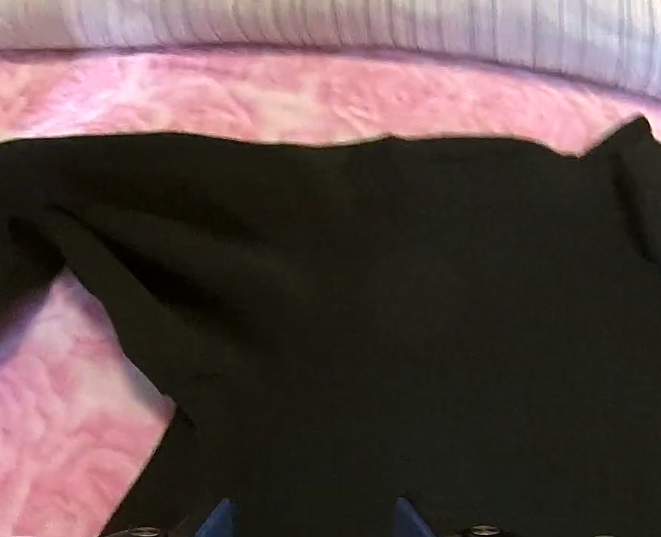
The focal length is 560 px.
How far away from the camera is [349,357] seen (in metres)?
0.26

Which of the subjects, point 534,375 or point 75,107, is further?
point 75,107

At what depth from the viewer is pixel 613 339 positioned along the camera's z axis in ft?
0.85

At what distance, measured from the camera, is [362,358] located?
0.26 metres

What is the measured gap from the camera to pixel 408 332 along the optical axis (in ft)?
0.87

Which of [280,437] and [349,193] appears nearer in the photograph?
[280,437]

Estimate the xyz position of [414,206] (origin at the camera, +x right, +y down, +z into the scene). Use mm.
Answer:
(48, -36, 318)

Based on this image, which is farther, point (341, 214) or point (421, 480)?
point (341, 214)

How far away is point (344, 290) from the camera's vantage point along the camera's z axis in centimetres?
28.2

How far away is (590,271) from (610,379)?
0.07 metres

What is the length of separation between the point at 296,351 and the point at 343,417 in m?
0.04

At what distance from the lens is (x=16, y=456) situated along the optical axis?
9.28 inches

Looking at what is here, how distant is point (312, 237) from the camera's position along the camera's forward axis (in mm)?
304

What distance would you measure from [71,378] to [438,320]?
18.7cm

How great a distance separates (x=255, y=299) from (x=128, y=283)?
0.07 metres

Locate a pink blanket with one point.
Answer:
(23,452)

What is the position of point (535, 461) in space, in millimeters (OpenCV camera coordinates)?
(89, 80, 221)

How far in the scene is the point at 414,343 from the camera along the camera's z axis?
0.858 ft
